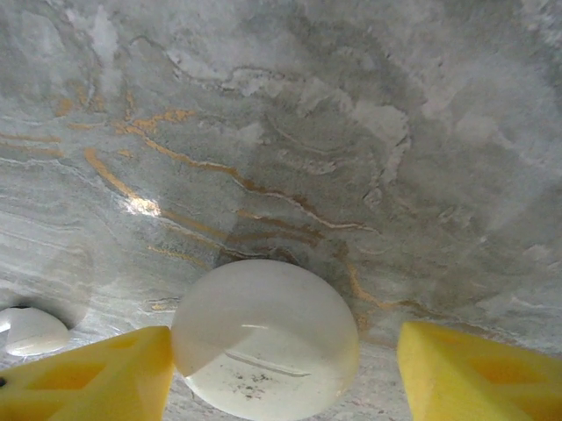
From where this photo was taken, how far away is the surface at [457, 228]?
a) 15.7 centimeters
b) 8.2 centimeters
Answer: b
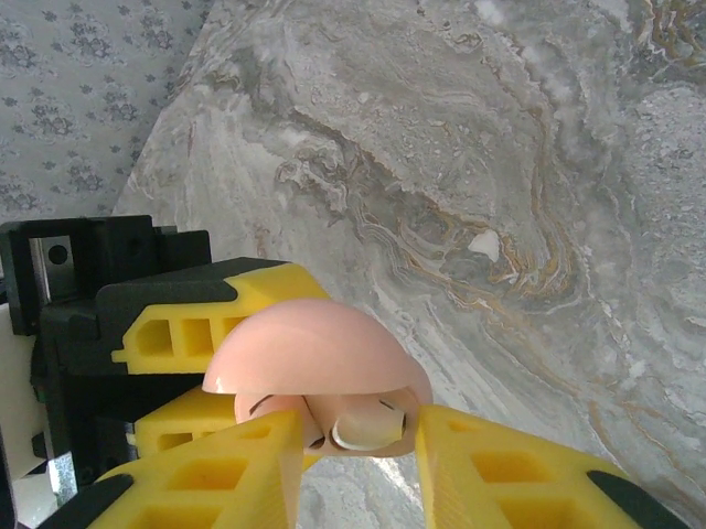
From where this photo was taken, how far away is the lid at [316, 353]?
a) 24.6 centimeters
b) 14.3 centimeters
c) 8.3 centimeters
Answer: c
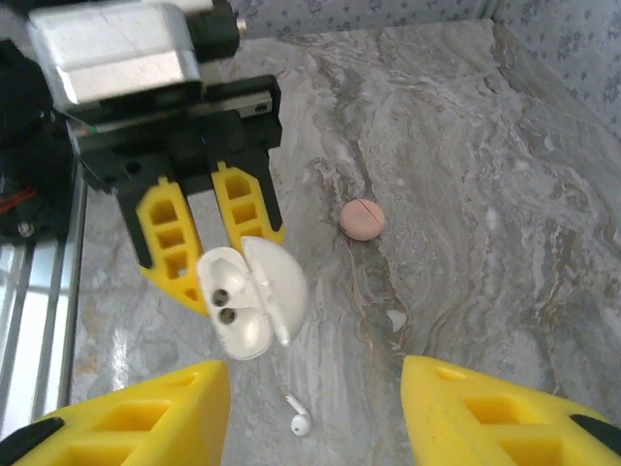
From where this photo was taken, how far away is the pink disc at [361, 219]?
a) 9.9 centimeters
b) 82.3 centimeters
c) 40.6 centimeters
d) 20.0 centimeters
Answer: c
